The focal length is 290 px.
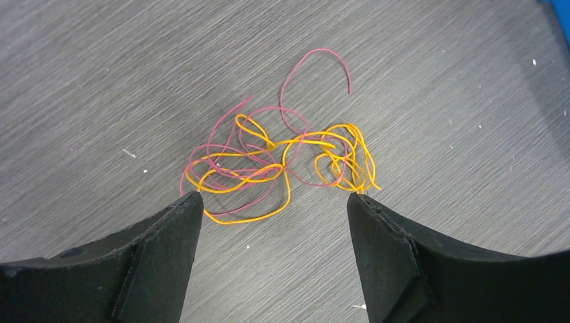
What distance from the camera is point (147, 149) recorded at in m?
0.224

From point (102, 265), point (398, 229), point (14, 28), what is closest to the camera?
point (102, 265)

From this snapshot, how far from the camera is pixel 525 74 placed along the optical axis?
27.2 centimetres

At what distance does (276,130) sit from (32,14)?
19.1 centimetres

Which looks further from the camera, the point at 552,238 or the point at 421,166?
the point at 552,238

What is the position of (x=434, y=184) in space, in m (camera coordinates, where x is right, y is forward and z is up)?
(0.139, 0.268, -0.021)

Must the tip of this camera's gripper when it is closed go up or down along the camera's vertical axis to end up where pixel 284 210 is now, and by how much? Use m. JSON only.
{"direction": "down", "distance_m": 0.023}

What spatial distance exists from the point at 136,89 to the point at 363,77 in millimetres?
182

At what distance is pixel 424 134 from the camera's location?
26.1 centimetres

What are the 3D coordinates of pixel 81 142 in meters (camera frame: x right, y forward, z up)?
(-0.152, 0.216, 0.014)

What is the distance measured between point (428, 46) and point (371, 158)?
0.114 meters

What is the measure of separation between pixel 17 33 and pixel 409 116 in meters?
0.307

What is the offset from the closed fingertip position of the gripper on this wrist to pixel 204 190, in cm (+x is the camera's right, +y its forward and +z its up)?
(-6.2, 8.4, -0.5)

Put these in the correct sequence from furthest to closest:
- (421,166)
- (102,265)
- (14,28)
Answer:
(421,166), (14,28), (102,265)

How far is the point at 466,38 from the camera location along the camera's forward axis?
0.849 feet

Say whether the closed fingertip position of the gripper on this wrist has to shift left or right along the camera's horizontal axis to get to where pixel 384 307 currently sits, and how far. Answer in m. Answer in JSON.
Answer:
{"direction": "right", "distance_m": 0.038}

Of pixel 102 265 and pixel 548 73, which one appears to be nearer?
pixel 102 265

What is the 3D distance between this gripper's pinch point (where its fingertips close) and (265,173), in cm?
9.3

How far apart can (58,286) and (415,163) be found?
0.265 metres

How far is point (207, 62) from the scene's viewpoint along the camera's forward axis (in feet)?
0.736

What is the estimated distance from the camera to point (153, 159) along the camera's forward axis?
22.5 cm

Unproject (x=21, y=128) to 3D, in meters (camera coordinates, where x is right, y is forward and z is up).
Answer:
(-0.191, 0.208, 0.025)

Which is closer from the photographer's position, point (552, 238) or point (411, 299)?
point (411, 299)

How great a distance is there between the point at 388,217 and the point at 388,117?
0.549ft

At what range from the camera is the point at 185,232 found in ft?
0.394

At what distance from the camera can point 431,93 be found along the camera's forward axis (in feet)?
0.847

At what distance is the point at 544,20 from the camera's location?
10.62 inches
